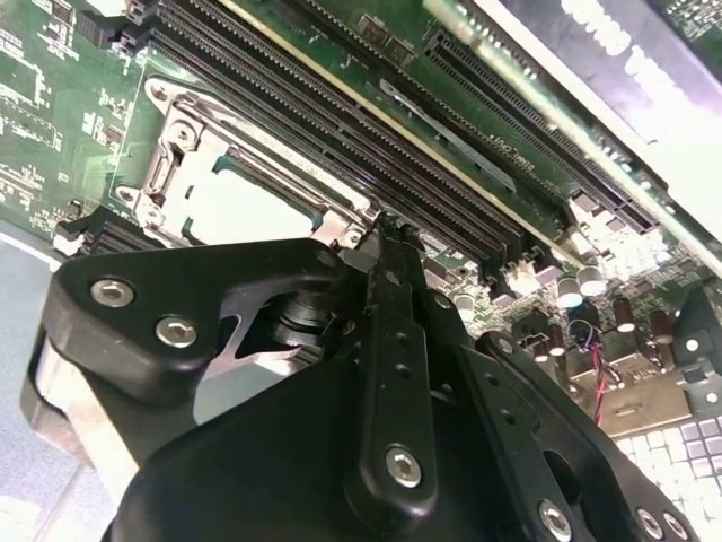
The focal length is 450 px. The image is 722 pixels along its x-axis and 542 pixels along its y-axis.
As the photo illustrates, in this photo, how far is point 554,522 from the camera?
6.2 cm

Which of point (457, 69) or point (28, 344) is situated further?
point (28, 344)

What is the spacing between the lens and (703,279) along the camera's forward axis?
6.24 inches

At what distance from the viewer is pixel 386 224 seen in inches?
5.95

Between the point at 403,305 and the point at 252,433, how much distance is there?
0.175ft

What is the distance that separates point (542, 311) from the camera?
186 millimetres

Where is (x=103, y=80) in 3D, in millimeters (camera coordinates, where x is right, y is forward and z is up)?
(-84, 145, 62)

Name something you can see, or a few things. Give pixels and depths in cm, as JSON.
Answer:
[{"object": "cpu", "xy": [243, 203], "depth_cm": 16.3}]

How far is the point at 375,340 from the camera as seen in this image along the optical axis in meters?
0.086

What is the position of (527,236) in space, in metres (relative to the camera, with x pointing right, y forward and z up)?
(0.057, 0.150, 0.011)

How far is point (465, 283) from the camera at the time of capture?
18.3 centimetres

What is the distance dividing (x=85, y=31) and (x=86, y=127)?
2.13 inches

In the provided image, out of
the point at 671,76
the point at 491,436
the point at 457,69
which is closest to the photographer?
the point at 671,76

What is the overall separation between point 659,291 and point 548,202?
66mm

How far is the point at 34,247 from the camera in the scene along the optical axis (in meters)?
0.213

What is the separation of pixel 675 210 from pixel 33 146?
208mm

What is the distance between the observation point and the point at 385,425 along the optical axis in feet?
0.220

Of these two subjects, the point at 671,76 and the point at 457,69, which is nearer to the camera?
the point at 671,76
